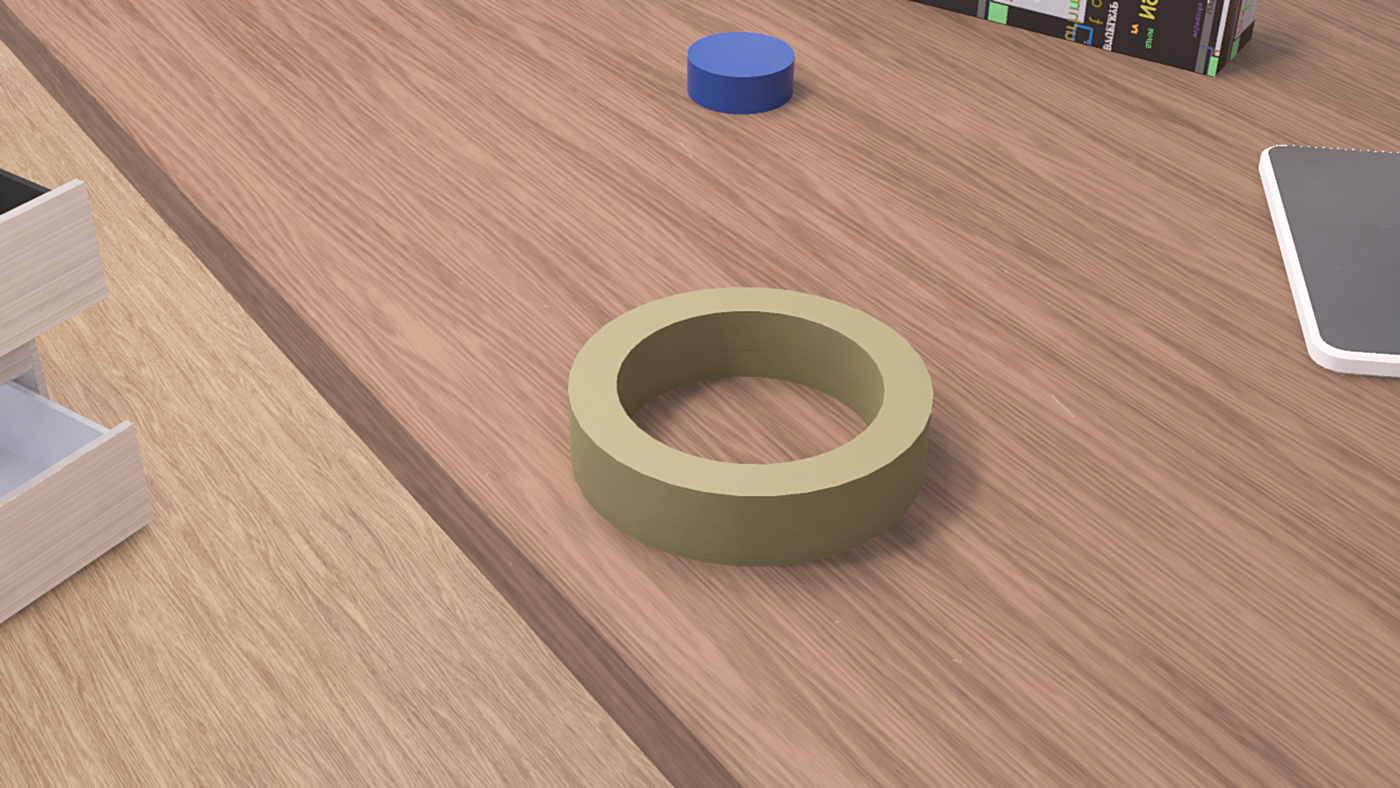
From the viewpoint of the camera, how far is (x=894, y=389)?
503 mm

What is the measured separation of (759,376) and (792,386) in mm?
11

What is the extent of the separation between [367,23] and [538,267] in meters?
0.219

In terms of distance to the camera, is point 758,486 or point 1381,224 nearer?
point 758,486

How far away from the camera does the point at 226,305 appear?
2307 mm

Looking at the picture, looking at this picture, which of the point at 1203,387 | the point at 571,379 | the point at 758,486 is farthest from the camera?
the point at 1203,387

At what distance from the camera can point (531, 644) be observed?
70.66 inches

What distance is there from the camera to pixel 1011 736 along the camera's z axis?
0.427 m

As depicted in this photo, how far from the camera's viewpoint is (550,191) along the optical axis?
645mm

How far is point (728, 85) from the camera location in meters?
0.690

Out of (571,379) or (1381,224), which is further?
(1381,224)

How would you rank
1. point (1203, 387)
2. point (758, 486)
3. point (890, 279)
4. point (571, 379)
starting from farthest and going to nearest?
1. point (890, 279)
2. point (1203, 387)
3. point (571, 379)
4. point (758, 486)

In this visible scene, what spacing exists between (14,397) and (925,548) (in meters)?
1.685

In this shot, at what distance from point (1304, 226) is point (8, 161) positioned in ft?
7.779

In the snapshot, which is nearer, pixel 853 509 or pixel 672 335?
pixel 853 509

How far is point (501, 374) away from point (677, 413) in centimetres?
5.8

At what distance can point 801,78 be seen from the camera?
2.377ft

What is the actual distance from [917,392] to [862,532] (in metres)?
0.046

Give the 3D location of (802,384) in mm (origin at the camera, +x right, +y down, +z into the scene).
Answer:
(31, -3, 546)

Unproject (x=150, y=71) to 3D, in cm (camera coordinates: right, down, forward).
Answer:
(-22.3, -13.1, 72.3)

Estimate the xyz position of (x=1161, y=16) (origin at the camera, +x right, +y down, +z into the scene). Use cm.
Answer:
(18.9, -15.4, 72.8)

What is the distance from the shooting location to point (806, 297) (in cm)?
54.2

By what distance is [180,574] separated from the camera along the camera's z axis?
6.155 feet
